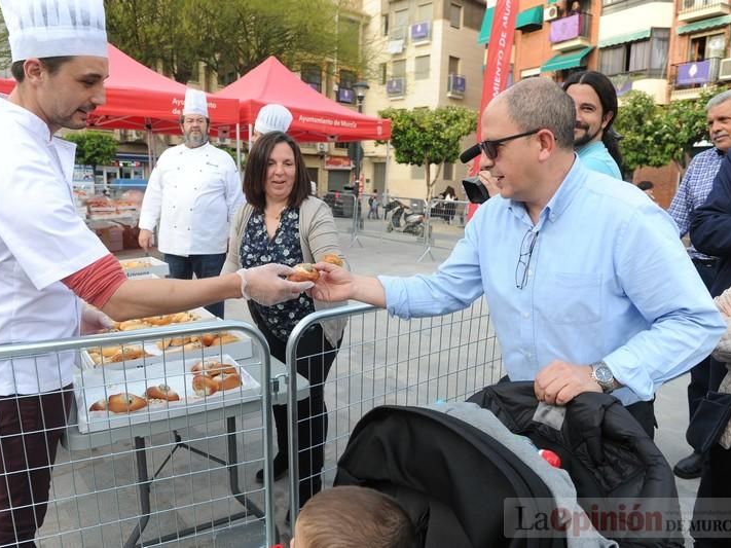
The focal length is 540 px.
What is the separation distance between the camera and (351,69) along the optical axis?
20.1 meters

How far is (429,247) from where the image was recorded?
11.2m

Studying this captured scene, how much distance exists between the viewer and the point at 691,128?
17.5 m

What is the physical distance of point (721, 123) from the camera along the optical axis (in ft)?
11.4

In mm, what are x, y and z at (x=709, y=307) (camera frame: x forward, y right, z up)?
(1425, 894, -88)

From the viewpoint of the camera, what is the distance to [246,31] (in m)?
16.6

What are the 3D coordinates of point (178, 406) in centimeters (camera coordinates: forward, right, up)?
(188, -66, -47)

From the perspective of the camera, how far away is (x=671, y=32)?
23.6 meters

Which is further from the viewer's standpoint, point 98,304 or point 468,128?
point 468,128

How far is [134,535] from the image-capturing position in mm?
2390

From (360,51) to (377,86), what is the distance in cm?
1782

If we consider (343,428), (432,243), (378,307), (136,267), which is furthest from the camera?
(432,243)

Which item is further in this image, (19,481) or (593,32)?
(593,32)

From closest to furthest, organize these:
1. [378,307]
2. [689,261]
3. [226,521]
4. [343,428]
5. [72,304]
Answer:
1. [689,261]
2. [72,304]
3. [378,307]
4. [226,521]
5. [343,428]

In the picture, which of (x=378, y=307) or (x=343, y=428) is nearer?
(x=378, y=307)

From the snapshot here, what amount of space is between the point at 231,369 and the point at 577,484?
1.33 metres

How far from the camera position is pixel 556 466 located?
3.87 feet

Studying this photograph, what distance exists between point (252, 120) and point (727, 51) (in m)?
22.3

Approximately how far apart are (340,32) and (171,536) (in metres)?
18.8

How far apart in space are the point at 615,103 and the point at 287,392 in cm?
222

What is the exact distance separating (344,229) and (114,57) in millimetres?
7987

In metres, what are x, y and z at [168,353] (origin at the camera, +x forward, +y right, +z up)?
(2.27, -0.84, -0.34)

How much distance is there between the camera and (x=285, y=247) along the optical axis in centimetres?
284
